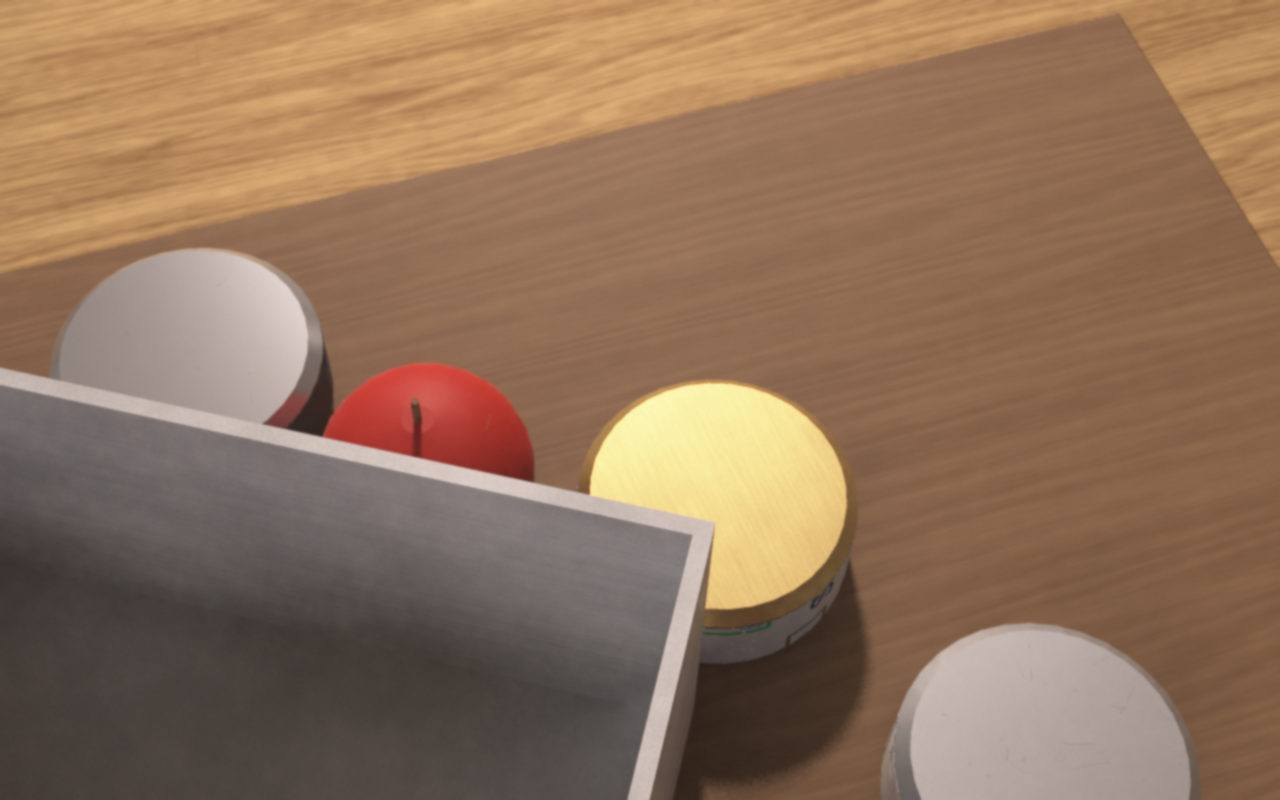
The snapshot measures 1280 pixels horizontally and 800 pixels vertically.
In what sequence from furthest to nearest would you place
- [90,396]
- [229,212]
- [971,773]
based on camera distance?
[229,212] → [971,773] → [90,396]

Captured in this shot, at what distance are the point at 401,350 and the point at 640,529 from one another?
0.625ft

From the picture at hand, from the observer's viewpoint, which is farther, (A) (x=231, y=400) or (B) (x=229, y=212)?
(B) (x=229, y=212)

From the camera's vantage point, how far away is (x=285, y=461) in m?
0.436

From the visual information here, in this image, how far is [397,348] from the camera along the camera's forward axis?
589 mm

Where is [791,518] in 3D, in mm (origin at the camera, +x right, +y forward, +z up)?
(45, 518, -35)

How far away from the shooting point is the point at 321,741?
0.512 meters

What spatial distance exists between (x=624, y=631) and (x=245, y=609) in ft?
0.413

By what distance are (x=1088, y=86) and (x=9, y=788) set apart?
44.8cm

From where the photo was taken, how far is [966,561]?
0.550 meters

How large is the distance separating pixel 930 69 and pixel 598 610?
29.1 cm

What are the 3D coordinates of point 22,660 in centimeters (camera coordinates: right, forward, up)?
(-18.6, 52.3, -7.8)

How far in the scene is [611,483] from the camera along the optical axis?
1.715 feet

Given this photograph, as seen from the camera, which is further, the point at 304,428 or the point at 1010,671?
the point at 304,428

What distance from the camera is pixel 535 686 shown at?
20.56 inches

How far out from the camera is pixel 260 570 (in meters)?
0.498

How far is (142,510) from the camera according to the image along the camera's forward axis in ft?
1.582

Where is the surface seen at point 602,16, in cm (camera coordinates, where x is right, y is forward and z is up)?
(-3.6, 165.4, 36.5)

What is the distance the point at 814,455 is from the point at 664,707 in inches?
5.97

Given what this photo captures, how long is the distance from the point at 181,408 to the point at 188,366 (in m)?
0.111

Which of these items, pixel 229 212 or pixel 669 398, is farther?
pixel 229 212

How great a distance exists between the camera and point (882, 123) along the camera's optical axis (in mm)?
645

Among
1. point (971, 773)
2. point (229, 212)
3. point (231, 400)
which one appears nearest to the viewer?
point (971, 773)
